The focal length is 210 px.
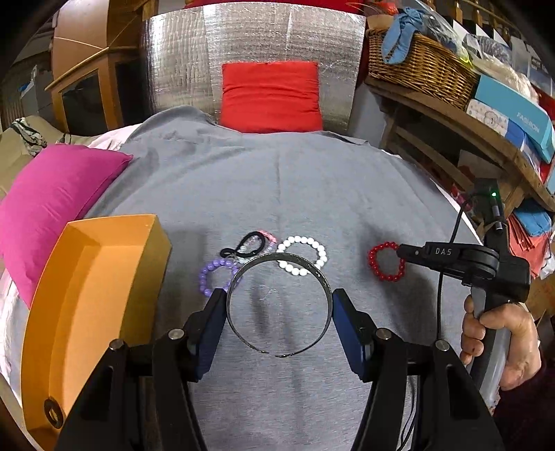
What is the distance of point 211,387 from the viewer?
0.17 m

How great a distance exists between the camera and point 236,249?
0.943 feet

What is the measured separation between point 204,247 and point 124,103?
2.979 feet

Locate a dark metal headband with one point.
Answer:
(277,258)

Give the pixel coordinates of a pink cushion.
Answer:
[51, 204]

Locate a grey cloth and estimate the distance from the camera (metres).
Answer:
(277,194), 0.386 metres

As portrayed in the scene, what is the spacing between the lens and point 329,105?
2.833 ft

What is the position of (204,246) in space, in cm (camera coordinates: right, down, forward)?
(-10.5, 1.1, 29.5)

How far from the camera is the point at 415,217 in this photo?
1.225 feet

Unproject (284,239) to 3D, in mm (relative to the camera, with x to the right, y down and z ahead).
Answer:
(11, 2, 305)

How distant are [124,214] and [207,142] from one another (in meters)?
0.31

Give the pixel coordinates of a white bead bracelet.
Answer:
(303, 254)

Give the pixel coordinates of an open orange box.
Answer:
[86,288]

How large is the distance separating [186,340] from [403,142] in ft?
4.06

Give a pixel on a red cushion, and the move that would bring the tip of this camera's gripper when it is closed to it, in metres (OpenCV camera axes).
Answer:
[270,93], offset (-0.027, -0.601, 0.569)

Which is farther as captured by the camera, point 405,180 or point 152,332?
point 405,180

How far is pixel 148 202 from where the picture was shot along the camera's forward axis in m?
0.36

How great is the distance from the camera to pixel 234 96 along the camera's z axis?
2.301 ft

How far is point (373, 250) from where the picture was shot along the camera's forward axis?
0.30 metres

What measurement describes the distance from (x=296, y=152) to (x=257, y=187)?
206 millimetres

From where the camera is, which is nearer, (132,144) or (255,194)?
(255,194)

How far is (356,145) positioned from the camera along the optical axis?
25.00 inches

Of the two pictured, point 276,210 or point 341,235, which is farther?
point 276,210
